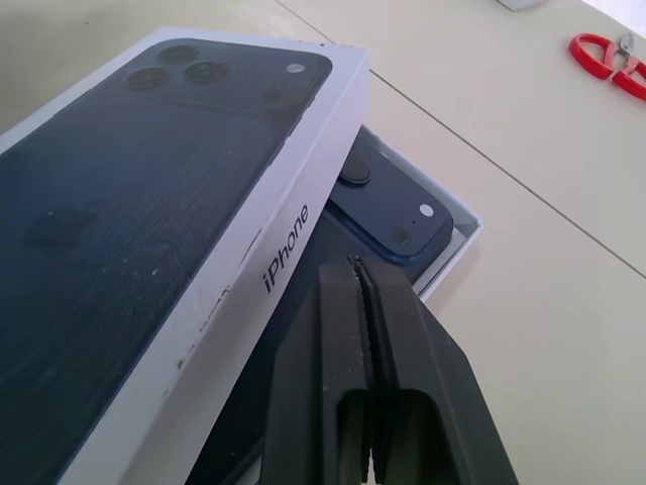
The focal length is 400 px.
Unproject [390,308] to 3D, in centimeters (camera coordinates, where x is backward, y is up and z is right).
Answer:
(-7.0, -1.2, 1.3)

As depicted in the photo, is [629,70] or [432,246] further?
[629,70]

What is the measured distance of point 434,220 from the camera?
0.546ft

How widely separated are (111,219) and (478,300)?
149 millimetres

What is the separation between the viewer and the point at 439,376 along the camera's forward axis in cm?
5.9

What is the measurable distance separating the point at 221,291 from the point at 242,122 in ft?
0.21

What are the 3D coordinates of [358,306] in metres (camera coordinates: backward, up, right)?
(-0.073, -0.012, 0.007)

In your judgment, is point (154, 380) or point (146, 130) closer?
point (154, 380)

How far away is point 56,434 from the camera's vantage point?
6.9 centimetres

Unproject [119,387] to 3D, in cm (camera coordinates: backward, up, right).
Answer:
(-7.3, -2.7, -3.7)

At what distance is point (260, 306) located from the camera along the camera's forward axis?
3.86 inches

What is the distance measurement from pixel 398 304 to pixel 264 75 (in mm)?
109

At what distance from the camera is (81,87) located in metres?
0.15

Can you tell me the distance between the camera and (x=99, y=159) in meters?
0.12

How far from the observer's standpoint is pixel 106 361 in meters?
0.08

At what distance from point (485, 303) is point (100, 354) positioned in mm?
153

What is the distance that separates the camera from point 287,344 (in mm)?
73

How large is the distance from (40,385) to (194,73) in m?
0.12

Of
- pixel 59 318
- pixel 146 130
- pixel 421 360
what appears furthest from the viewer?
pixel 146 130

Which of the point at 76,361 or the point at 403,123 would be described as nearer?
the point at 76,361

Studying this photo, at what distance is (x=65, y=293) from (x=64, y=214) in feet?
0.09

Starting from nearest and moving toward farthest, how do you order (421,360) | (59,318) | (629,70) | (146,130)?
(421,360), (59,318), (146,130), (629,70)

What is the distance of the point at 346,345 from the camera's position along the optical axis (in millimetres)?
64
